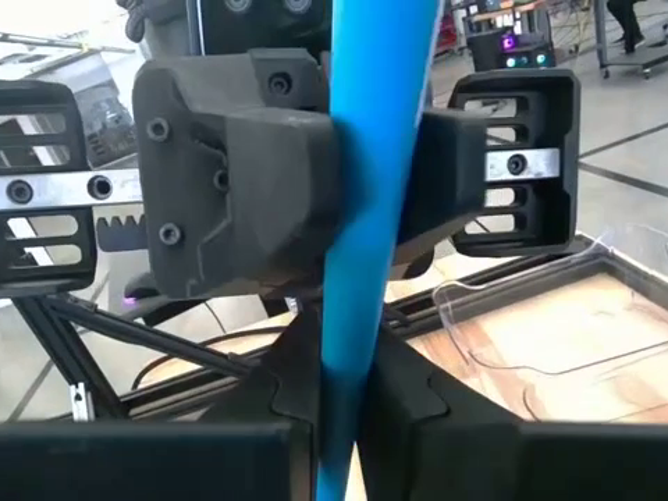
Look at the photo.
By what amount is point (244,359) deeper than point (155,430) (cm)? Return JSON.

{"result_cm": 61.5}

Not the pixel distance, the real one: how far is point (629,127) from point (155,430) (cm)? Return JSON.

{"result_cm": 406.7}

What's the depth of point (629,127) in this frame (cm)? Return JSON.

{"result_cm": 340.2}

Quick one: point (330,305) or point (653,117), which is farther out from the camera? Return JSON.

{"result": "point (653,117)"}

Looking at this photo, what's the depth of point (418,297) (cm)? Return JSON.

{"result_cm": 70.1}

